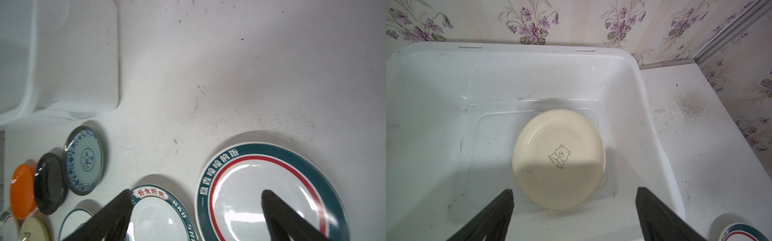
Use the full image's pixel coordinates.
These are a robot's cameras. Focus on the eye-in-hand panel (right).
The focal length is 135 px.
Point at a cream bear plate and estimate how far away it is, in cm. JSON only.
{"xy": [559, 161], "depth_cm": 26.8}
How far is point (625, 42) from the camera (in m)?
0.416
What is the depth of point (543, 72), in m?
0.290
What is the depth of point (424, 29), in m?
0.258
